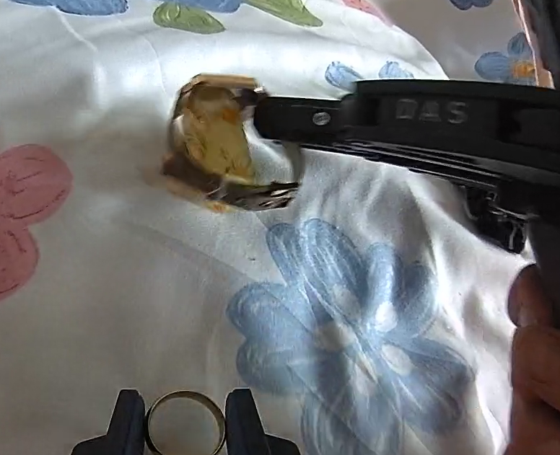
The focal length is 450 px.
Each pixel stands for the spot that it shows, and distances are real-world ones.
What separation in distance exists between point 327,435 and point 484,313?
0.358 ft

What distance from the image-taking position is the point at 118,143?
0.17 m

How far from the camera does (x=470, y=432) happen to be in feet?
0.52

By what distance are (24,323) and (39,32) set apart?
15.7cm

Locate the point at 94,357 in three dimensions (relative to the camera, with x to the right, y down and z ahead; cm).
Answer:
(-6.1, 4.3, 13.7)

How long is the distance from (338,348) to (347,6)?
354 millimetres

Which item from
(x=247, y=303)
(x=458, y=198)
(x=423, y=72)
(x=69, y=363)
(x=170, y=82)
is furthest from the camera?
(x=423, y=72)

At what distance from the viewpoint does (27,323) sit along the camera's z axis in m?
0.13

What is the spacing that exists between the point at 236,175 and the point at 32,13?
16.0 cm

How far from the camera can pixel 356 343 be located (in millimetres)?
174

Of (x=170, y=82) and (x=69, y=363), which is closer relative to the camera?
(x=69, y=363)

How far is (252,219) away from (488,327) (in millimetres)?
125

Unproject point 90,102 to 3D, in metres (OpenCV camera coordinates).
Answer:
(-0.078, -0.056, 0.177)

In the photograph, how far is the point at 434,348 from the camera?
0.605 feet

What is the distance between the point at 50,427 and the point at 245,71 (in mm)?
201

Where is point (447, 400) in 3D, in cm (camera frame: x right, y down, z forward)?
(7.1, 6.6, 16.7)

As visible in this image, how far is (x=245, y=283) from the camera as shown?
0.555 feet

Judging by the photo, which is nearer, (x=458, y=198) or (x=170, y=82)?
(x=170, y=82)

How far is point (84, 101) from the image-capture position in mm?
176

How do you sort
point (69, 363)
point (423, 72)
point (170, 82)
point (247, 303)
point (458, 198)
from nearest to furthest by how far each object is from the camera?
point (69, 363), point (247, 303), point (170, 82), point (458, 198), point (423, 72)

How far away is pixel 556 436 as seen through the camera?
0.11m

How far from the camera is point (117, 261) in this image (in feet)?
0.51

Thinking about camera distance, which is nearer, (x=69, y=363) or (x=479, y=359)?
(x=69, y=363)
